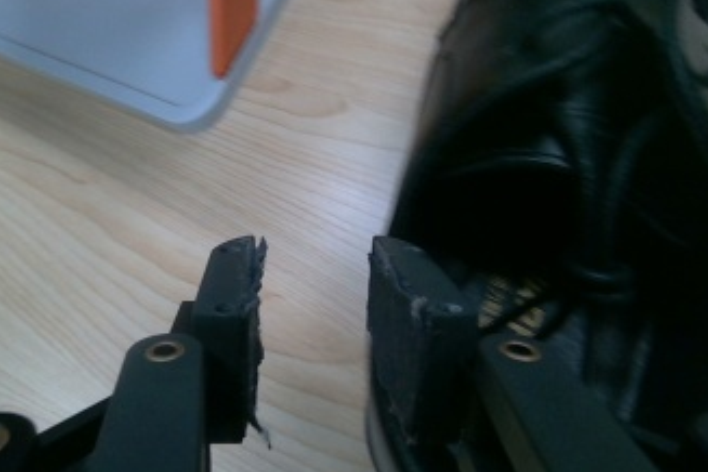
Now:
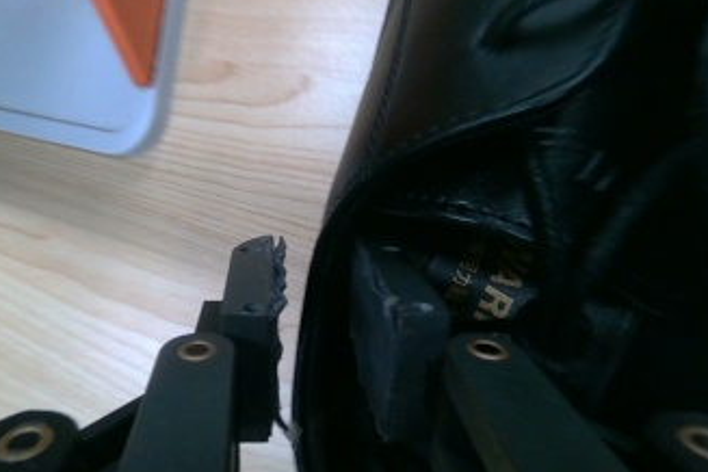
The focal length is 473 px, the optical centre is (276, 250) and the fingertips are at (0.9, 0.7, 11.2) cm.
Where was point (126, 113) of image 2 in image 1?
[195, 94]
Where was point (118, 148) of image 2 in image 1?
[178, 118]
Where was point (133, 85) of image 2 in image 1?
[209, 73]
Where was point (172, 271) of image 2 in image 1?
[186, 230]
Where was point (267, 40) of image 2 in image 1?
[322, 72]
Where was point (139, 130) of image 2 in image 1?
[201, 110]
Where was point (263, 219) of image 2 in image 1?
[279, 202]
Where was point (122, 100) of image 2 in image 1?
[195, 84]
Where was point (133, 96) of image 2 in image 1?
[205, 83]
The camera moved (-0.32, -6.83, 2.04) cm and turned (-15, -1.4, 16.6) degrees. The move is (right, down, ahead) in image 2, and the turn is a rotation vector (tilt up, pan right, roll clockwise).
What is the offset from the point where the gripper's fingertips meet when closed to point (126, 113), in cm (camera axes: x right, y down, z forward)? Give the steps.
Match in image 1: (195, 94)
Lens distortion: small
Corrected for the turn = (195, 94) rotated by (15, 1.4, -16.6) degrees = (132, -23)
Parallax in y = -23 - 113 = -136 px
Pixels from centre = -23 - 250 = -273 px
Depth = (focal length * move down - pixels from centre * move ahead) / parallax = (473 * (-6.83) - (-273) * 2.04) / (-136) = (-3230.59 - (-556.92)) / (-136) = -2673.67 / (-136) = 19.7 cm
Right of the camera = (x - centre x) * depth / focal length = (126 - 276) * 19.7 / 473 = -6.2 cm
Down from the camera = (y - centre y) * depth / focal length = (113 - 250) * 19.7 / 473 = -5.7 cm
Offset = (right, down, depth) - fingertips = (-6.2, -5.7, 19.7) - (0.9, 0.7, 11.2) = (-7.1, -6.4, 8.5) cm
Between the fingers? no
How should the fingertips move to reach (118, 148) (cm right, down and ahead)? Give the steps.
Match in image 1: (178, 118)
Lens distortion: small
Corrected for the turn = (178, 118) rotated by (15, 1.4, -16.6) degrees = (124, 11)
Parallax in y = 11 - 148 = -137 px
Pixels from centre = 11 - 250 = -239 px
Depth = (focal length * move down - pixels from centre * move ahead) / parallax = (473 * (-6.83) - (-239) * 2.04) / (-137) = (-3230.59 - (-487.56)) / (-137) = -2743.03 / (-137) = 20.0 cm
Right of the camera = (x - centre x) * depth / focal length = (118 - 276) * 20.0 / 473 = -6.7 cm
Down from the camera = (y - centre y) * depth / focal length = (148 - 250) * 20.0 / 473 = -4.3 cm
Offset = (right, down, depth) - fingertips = (-6.7, -4.3, 20.0) - (0.9, 0.7, 11.2) = (-7.6, -5.0, 8.8) cm
Between the fingers? no
